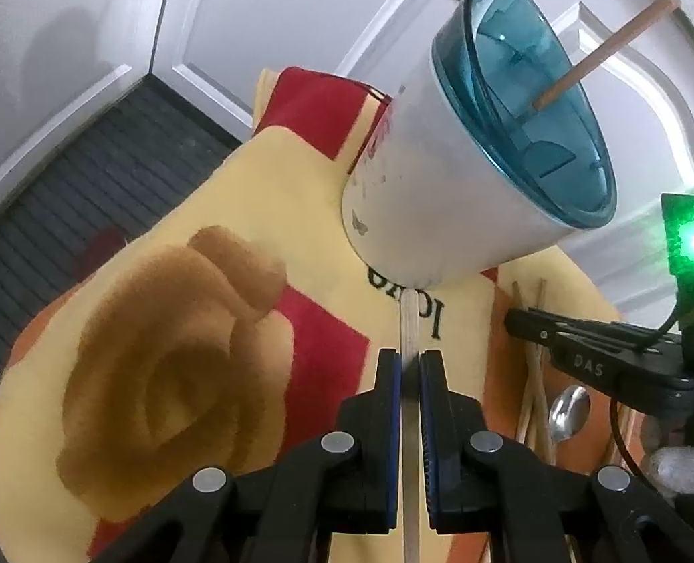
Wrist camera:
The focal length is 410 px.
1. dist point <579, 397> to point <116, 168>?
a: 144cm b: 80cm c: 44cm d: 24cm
b
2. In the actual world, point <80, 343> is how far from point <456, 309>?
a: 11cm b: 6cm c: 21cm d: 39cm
c
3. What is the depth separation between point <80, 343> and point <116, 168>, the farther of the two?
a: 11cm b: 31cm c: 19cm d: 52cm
d
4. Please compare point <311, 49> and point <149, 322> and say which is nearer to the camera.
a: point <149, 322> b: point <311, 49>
a
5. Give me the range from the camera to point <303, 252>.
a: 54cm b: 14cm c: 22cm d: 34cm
c
